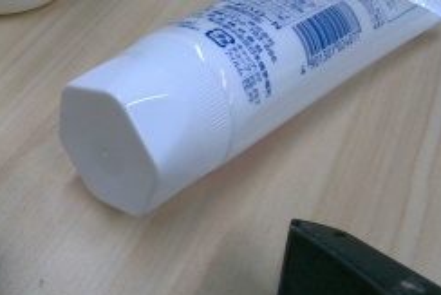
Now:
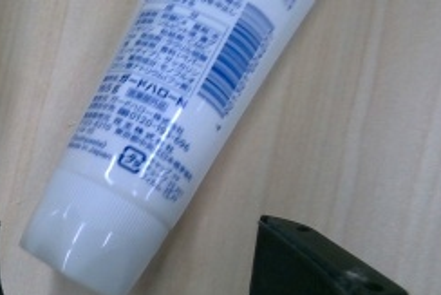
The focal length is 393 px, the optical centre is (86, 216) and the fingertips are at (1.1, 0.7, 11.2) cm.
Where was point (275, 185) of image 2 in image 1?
[335, 191]
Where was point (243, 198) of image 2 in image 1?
[297, 191]
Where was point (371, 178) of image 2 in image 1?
out of view
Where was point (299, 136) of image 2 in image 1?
[362, 157]
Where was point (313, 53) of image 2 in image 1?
[381, 102]
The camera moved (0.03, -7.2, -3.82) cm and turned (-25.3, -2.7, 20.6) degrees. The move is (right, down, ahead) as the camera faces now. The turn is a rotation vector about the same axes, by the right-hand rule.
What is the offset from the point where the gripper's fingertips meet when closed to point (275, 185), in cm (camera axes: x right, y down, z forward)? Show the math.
Same point in image 1: (335, 191)
Lens distortion: small
With the camera's turn undone = (335, 191) rotated by (25.3, 2.7, -20.6) degrees = (350, -122)
Shift in y = -122 - 185 = -307 px
Pixels from centre = -122 - 216 = -338 px
Depth = (focal length * move down - pixels from centre * move ahead) / shift = (393 * (-7.2) - (-338) * (-3.82)) / (-307) = (-2829.6 - 1291.16) / (-307) = -4120.76 / (-307) = 13.4 cm
Right of the camera = (x - centre x) * depth / focal length = (275 - 86) * 13.4 / 393 = 6.4 cm
Down from the camera = (y - centre y) * depth / focal length = (185 - 216) * 13.4 / 393 = -1.1 cm
Offset = (right, down, depth) - fingertips = (6.4, -1.1, 13.4) - (1.1, 0.7, 11.2) = (5.3, -1.8, 2.2) cm
Would the fingertips close on that exact spot? no
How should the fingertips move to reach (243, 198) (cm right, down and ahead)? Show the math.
Same point in image 1: (297, 191)
Lens distortion: small
With the camera's turn undone = (297, 191) rotated by (25.3, 2.7, -20.6) degrees = (302, -102)
Shift in y = -102 - 198 = -300 px
Pixels from centre = -102 - 216 = -318 px
Depth = (focal length * move down - pixels from centre * move ahead) / shift = (393 * (-7.2) - (-318) * (-3.82)) / (-300) = (-2829.6 - 1214.76) / (-300) = -4044.36 / (-300) = 13.5 cm
Right of the camera = (x - centre x) * depth / focal length = (243 - 86) * 13.5 / 393 = 5.4 cm
Down from the camera = (y - centre y) * depth / focal length = (198 - 216) * 13.5 / 393 = -0.6 cm
Offset = (right, down, depth) - fingertips = (5.4, -0.6, 13.5) - (1.1, 0.7, 11.2) = (4.3, -1.3, 2.3) cm
Would the fingertips close on that exact spot? no
